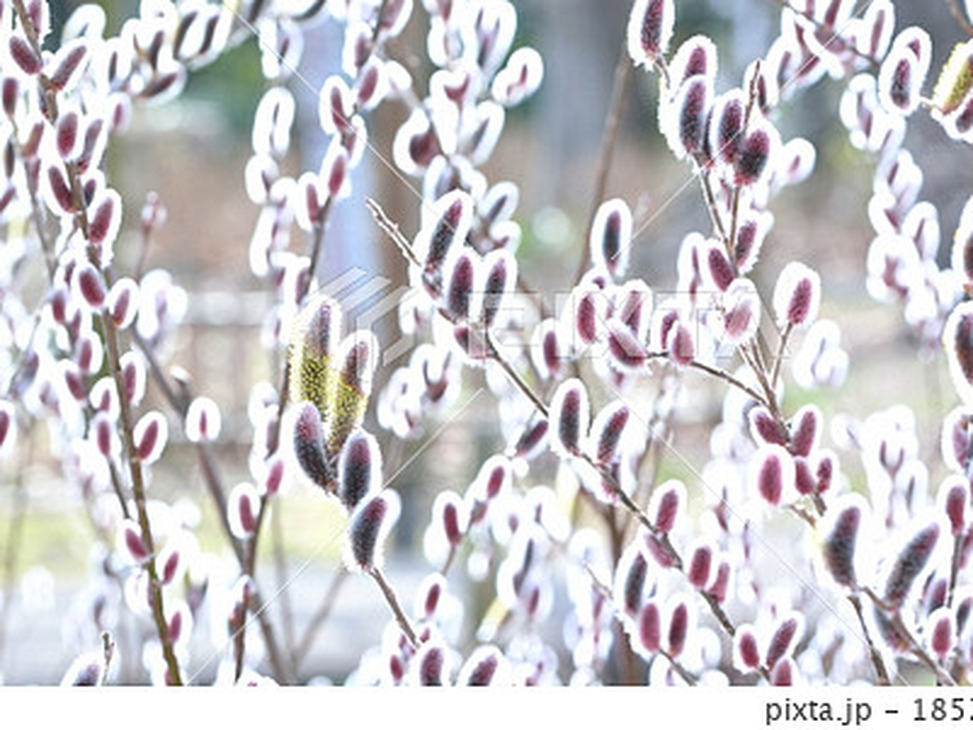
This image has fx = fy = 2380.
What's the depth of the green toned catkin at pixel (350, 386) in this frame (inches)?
23.7in
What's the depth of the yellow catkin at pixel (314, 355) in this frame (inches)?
24.0in
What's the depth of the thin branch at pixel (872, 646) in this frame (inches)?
25.6in
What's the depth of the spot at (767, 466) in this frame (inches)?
24.1in
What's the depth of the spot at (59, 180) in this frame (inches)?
26.2in
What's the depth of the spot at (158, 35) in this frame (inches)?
28.6in
